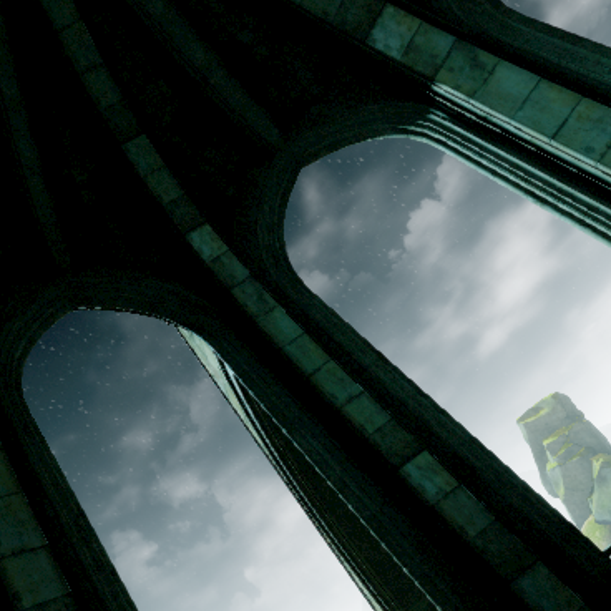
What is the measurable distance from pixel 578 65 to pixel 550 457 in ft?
240

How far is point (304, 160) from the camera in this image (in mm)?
7233

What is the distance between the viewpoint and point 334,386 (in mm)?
5281

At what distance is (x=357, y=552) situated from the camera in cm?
705

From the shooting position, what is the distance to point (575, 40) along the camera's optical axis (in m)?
5.78

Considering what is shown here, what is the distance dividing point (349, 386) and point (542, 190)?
9.06ft

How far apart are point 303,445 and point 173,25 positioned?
511 cm

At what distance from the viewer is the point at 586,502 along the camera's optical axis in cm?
6572

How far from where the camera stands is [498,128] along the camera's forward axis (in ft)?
19.5

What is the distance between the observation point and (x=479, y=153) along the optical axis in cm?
634

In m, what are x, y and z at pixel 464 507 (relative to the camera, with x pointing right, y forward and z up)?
(1.31, 4.52, -1.71)

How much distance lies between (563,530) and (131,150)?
585 cm

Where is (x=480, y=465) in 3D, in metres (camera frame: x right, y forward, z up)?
(1.59, 5.06, -1.51)

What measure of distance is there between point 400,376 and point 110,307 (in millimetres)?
3476

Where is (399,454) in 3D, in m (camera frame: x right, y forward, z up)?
(0.83, 4.83, -1.36)

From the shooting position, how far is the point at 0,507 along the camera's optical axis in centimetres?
327

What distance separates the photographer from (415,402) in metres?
5.48

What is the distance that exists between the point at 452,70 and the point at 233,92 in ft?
8.45
